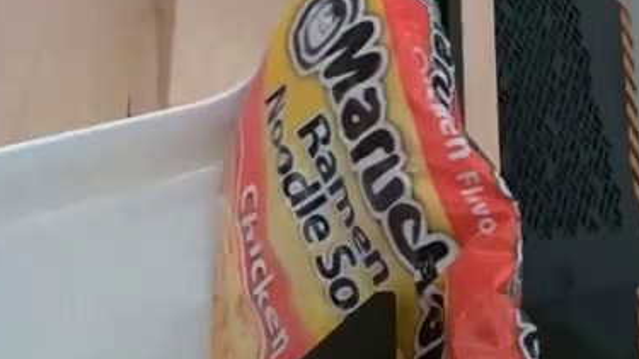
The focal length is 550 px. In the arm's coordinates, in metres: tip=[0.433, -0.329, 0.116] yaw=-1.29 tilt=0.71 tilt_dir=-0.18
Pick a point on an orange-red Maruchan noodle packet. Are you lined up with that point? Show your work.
Orange-red Maruchan noodle packet: pixel (387, 203)
Going straight down, the gripper lands at: (319, 339)
Error right in the picture: about -0.015 m (measured in the arm's xy plane; from this camera angle, the point appears right of the landing spot)
Error up in the picture: about 0.019 m
Picture right, in the arm's axes = (cos(yaw), sin(yaw)) = (cos(-1.29), sin(-1.29)) = (0.277, -0.961)
Picture up, in the arm's axes = (-sin(yaw), cos(yaw)) = (0.961, 0.277)
Move = error right * picture right + error up * picture up = -0.015 * (0.277, -0.961) + 0.019 * (0.961, 0.277) = (0.014, 0.020) m
Target = tip + move = (0.433, -0.329) + (0.014, 0.020) = (0.447, -0.309) m
Length of the move = sqrt(0.014^2 + 0.020^2) = 0.024 m
Lined up (within 0.02 m)? 0.024 >= 0.02, so no
